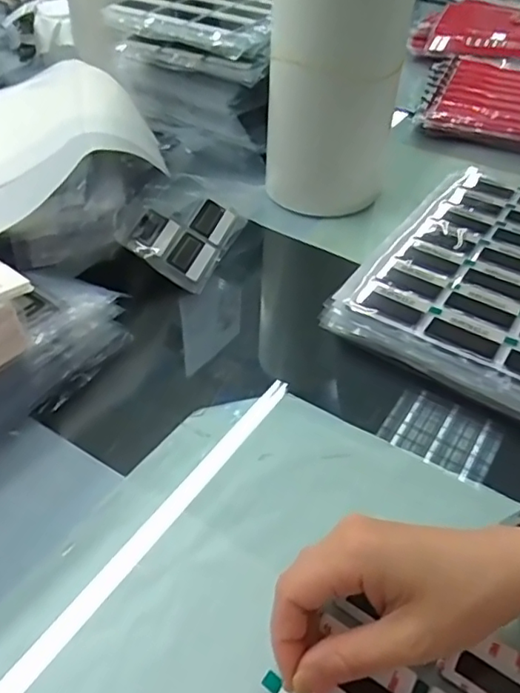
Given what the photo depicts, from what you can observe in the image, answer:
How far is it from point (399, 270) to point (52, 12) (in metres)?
0.729

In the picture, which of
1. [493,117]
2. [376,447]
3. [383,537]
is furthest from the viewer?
[493,117]

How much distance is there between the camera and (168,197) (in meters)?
0.568

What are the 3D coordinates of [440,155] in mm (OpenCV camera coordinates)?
(233, -247, 728)

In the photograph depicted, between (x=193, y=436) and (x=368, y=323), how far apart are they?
0.168 meters

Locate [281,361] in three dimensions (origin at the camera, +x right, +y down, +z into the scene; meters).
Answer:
(0.027, 0.020, 0.741)

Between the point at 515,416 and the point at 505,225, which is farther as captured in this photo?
the point at 505,225

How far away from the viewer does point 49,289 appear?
435 millimetres

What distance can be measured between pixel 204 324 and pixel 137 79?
0.837m

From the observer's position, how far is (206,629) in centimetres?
31.1

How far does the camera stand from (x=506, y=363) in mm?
426

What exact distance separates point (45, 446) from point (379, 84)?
1.452 feet

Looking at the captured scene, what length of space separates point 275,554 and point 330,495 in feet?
0.184

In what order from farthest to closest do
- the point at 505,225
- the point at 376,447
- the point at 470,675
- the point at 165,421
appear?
1. the point at 165,421
2. the point at 505,225
3. the point at 376,447
4. the point at 470,675

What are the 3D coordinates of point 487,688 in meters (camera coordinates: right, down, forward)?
(0.114, 0.172, 0.290)

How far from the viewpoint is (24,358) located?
39.5 centimetres

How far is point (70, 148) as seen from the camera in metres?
0.427

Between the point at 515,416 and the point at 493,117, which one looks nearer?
the point at 515,416

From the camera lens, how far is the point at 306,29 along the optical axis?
1.631 feet

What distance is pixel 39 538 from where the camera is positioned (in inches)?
13.63

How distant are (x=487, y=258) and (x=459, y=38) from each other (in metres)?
0.664

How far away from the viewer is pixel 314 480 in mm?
383

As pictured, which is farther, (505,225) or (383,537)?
(505,225)
